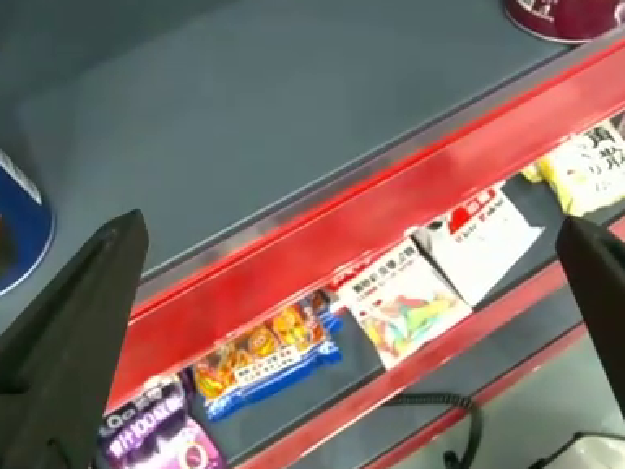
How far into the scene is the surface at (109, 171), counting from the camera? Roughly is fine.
256 millimeters from the camera.
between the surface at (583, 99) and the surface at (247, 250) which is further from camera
That would be the surface at (583, 99).
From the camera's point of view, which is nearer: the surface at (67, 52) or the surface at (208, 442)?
The surface at (67, 52).
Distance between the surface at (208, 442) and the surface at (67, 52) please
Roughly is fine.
420 millimeters or so.
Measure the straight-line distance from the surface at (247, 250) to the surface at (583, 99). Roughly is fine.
Somewhere around 184 millimeters.
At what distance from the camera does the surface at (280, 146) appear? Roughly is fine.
The surface at (280, 146) sits about 251 millimeters away.
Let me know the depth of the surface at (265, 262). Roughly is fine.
Roughly 234 millimeters.
